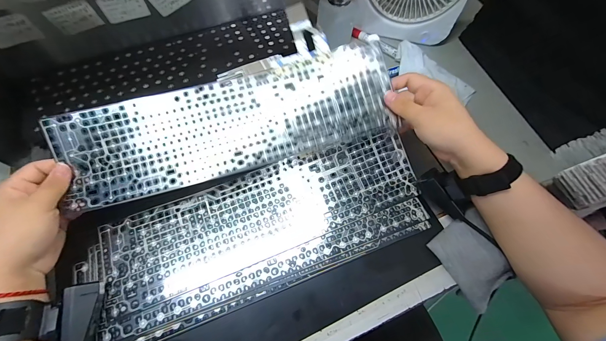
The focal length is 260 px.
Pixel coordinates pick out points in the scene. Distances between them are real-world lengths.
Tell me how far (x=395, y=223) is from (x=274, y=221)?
0.166 metres

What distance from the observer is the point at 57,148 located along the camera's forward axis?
1.008ft

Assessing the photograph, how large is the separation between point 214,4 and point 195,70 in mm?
153

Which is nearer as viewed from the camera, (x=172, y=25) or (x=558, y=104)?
(x=558, y=104)

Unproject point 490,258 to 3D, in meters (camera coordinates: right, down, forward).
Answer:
(0.249, 0.117, 0.343)

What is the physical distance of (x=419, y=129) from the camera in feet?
1.067

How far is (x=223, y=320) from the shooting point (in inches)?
11.72

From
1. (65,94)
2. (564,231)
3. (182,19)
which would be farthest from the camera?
(182,19)

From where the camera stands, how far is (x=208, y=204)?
0.355 metres

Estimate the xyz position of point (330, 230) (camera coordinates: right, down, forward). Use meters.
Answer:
(0.037, 0.081, 0.348)

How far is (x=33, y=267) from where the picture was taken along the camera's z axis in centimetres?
26.7

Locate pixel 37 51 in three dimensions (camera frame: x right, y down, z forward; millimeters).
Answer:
(-473, -212, 458)

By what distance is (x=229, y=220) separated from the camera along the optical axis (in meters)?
0.348

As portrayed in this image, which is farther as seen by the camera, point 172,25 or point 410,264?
point 172,25

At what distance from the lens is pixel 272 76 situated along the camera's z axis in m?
0.350

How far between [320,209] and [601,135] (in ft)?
1.372

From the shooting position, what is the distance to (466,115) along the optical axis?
308mm

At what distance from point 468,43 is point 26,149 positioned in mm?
780

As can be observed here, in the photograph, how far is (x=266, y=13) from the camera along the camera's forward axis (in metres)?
0.496

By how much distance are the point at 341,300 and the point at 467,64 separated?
504 millimetres

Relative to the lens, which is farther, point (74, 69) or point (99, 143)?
point (74, 69)

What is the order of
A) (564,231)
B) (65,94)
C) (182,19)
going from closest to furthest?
(564,231) < (65,94) < (182,19)

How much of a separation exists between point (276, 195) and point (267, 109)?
118 millimetres
